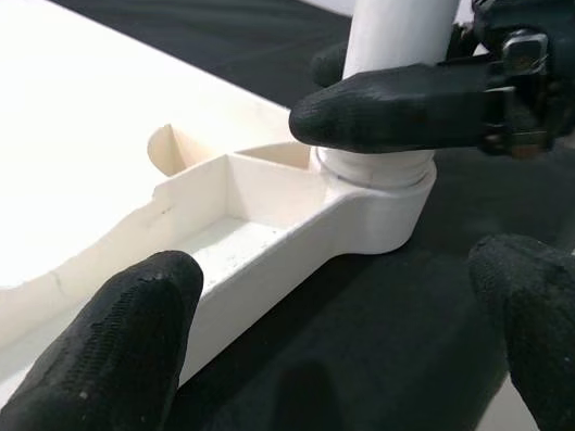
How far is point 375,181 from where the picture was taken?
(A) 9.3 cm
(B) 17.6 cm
B
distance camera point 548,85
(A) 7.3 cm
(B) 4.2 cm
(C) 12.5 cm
C
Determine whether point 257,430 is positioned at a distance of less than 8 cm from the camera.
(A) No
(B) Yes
A
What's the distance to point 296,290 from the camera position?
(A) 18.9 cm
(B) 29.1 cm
A
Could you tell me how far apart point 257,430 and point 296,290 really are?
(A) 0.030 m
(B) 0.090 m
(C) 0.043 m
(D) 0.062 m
D
